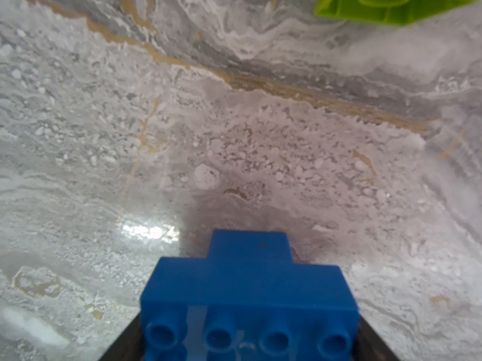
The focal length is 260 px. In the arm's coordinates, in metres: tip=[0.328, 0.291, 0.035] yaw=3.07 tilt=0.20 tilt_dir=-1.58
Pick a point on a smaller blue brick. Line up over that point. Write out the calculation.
Smaller blue brick: at (250, 248)
Going straight down, the gripper lands at: (244, 316)
Error right in the image ≈ 0.003 m
Error up in the image ≈ 0.020 m
Image right, in the arm's axes = (cos(yaw), sin(yaw)) = (cos(3.07), sin(3.07)) = (-0.997, 0.072)
Image up, in the arm's axes = (-sin(yaw), cos(yaw)) = (-0.072, -0.997)
Move = error right * image right + error up * image up = 0.003 * (-0.997, 0.072) + 0.020 * (-0.072, -0.997) = (-0.004, -0.020) m
New position = tip + move = (0.328, 0.291) + (-0.004, -0.020) = (0.324, 0.271) m
Distance to move = sqrt((-0.004)^2 + (-0.020)^2) = 0.02040 m
Lined up before the move (within 0.02 m)? 0.02040 >= 0.02, so no
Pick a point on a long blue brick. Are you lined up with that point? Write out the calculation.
Long blue brick: at (248, 303)
Going straight down, the gripper lands at: (244, 316)
Error right in the image ≈ 0.001 m
Error up in the image ≈ 0.021 m
Image right, in the arm's axes = (cos(yaw), sin(yaw)) = (cos(3.07), sin(3.07)) = (-0.997, 0.072)
Image up, in the arm's axes = (-sin(yaw), cos(yaw)) = (-0.072, -0.997)
Move = error right * image right + error up * image up = 0.001 * (-0.997, 0.072) + 0.021 * (-0.072, -0.997) = (-0.003, -0.021) m
New position = tip + move = (0.328, 0.291) + (-0.003, -0.021) = (0.325, 0.270) m
Distance to move = sqrt((-0.003)^2 + (-0.021)^2) = 0.021 m
Lined up (within 0.02 m)? 0.021 >= 0.02, so no
